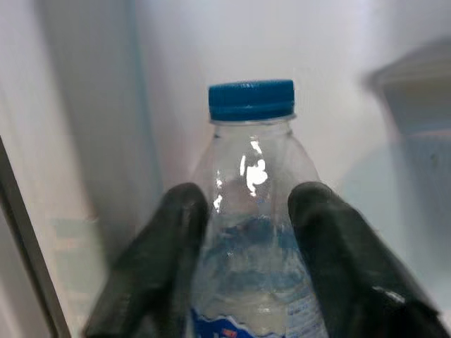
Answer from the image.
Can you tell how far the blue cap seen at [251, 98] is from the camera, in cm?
Approximately 9 cm.
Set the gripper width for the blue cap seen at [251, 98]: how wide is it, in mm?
Approximately 12 mm.
